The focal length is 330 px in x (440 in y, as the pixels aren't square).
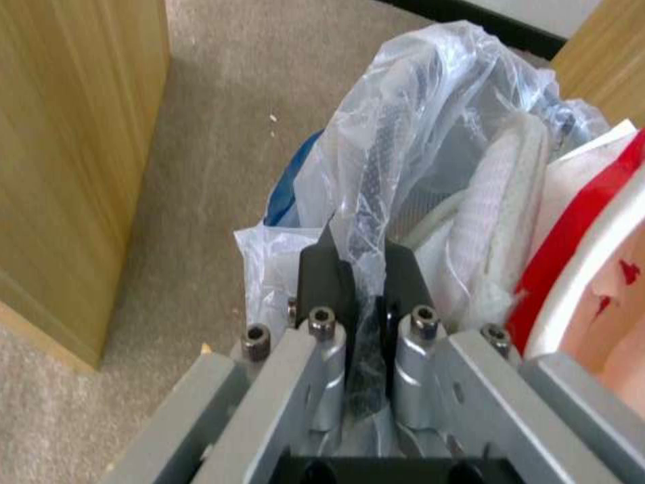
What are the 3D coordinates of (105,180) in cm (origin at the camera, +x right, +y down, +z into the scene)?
(-22.6, -4.8, 34.0)

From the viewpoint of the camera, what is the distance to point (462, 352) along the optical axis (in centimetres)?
7.9

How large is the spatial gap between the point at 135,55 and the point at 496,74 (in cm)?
40.7

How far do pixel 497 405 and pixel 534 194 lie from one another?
0.080m

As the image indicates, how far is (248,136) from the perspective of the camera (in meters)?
0.525

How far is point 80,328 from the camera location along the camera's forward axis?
0.313 metres

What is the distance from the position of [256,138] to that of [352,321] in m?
0.461

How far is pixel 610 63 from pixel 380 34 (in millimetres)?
398

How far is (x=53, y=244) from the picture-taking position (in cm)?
25.4

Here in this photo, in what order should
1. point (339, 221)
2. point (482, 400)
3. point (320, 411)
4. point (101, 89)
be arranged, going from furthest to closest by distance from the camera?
point (101, 89) > point (339, 221) > point (320, 411) > point (482, 400)

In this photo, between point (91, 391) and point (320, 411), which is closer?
point (320, 411)

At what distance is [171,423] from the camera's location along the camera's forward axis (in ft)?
0.224

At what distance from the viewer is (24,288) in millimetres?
223

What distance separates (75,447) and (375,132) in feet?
1.292

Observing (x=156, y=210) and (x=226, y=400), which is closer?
(x=226, y=400)

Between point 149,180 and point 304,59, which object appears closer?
point 149,180

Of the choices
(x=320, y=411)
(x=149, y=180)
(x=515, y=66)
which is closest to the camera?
(x=320, y=411)

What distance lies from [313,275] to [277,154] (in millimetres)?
437

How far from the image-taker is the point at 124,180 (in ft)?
1.267

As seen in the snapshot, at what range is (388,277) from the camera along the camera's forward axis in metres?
0.113

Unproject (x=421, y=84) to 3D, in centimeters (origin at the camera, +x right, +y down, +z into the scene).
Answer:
(4.1, -4.9, 13.7)

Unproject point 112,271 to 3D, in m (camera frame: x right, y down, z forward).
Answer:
(-0.242, 0.026, 0.376)

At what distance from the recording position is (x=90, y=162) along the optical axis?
303 millimetres
